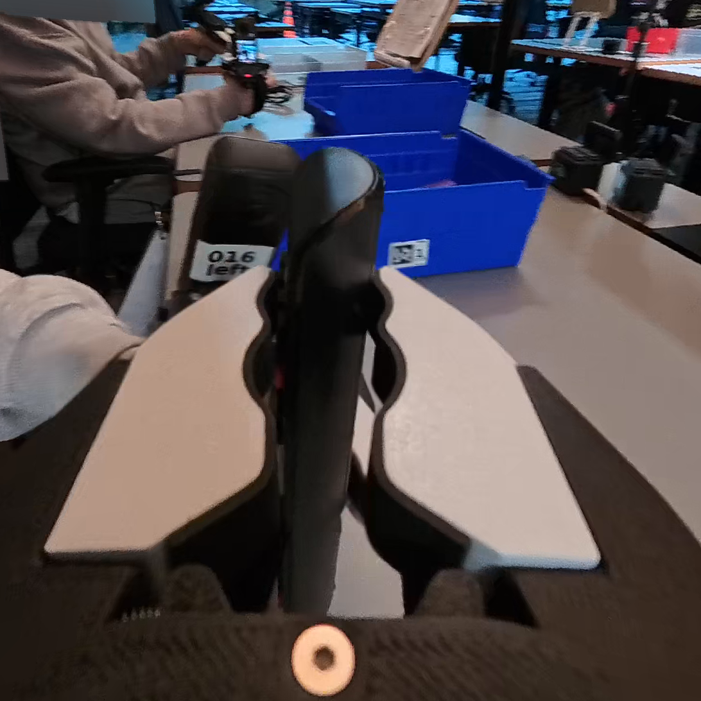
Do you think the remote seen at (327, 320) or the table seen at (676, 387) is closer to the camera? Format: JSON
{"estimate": "remote"}
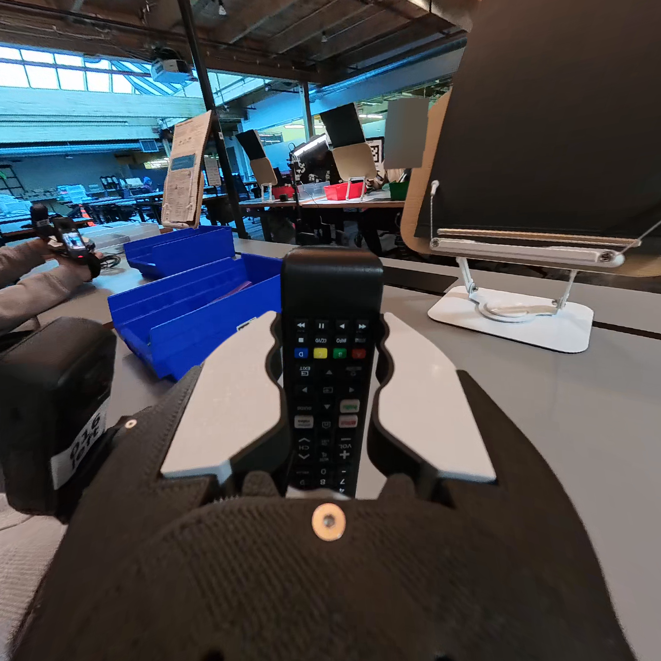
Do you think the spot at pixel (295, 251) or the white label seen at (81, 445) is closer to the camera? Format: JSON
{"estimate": "spot at pixel (295, 251)"}
